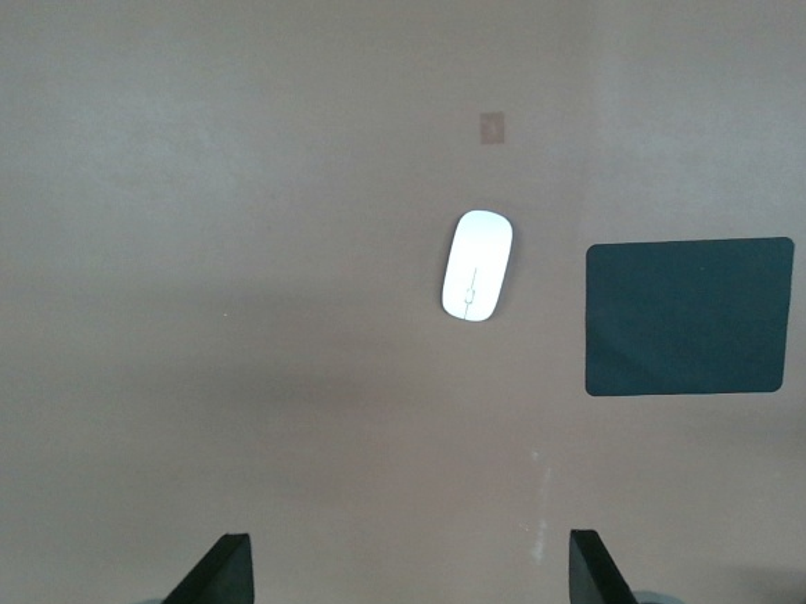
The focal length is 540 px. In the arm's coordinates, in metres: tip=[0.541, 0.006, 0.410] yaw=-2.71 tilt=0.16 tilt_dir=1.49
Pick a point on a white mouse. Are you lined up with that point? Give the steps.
White mouse: at (481, 243)
Going straight down, the gripper lands at: (468, 308)
Error right in the picture ≈ 0.014 m
Error up in the picture ≈ 0.068 m
Picture right, in the arm's axes = (cos(yaw), sin(yaw)) = (cos(-2.71), sin(-2.71)) = (-0.908, -0.418)
Picture up, in the arm's axes = (-sin(yaw), cos(yaw)) = (0.418, -0.908)
Move = error right * picture right + error up * picture up = 0.014 * (-0.908, -0.418) + 0.068 * (0.418, -0.908) = (0.016, -0.068) m
Goal = tip + move = (0.541, 0.006) + (0.016, -0.068) = (0.557, -0.062) m
Length of the move = sqrt(0.016^2 + (-0.068)^2) = 0.070 m
Lined up (within 0.02 m)? 0.070 >= 0.02, so no
